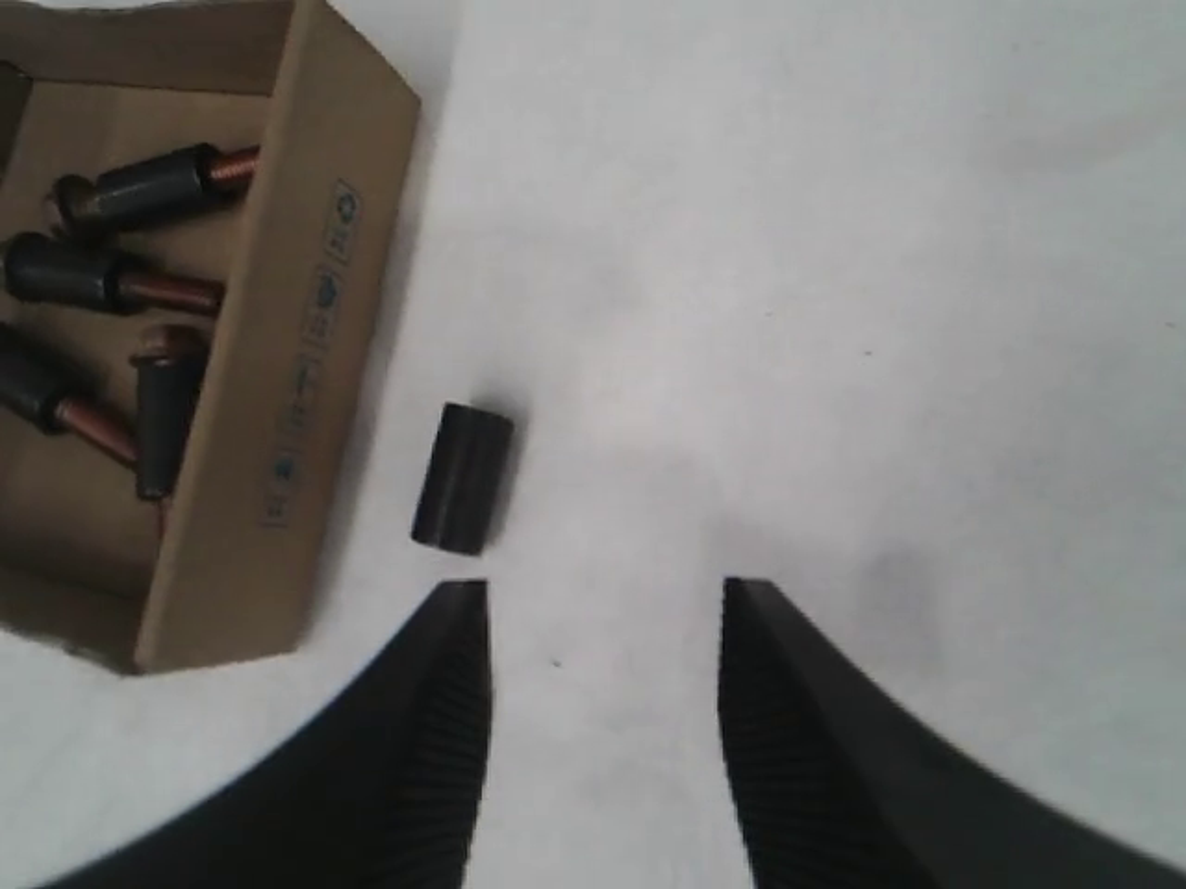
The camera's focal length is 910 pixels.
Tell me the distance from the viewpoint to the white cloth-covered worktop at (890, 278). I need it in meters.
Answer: It's about 0.206 m away.
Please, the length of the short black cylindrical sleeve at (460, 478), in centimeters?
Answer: I make the short black cylindrical sleeve at (460, 478) about 3.4 cm.
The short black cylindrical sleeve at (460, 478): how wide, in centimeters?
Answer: I'd put it at 1.7 cm.
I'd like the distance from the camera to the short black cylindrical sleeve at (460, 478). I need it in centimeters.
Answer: That's 21.1 cm.
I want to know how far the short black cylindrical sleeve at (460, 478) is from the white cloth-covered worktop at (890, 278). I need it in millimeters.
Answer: I get 107 mm.
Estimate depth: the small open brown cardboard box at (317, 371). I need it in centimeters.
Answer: I'd say 22.1 cm.
